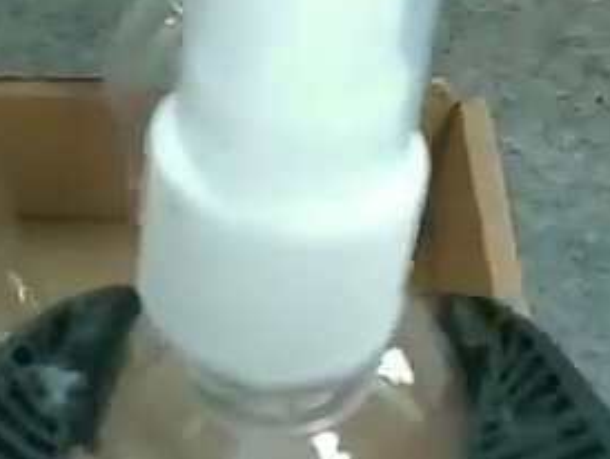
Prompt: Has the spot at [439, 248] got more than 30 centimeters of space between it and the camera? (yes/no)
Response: No.

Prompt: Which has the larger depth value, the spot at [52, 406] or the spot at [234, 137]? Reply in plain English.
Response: Checking the spot at [52, 406] against the spot at [234, 137], the farther from the camera turns out to be the spot at [52, 406].

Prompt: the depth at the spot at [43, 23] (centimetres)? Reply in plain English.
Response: The spot at [43, 23] lies at roughly 27.5 centimeters from the camera.

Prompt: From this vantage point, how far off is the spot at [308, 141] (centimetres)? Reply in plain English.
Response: Relative to the camera, the spot at [308, 141] sits at a depth of 7.5 centimeters.

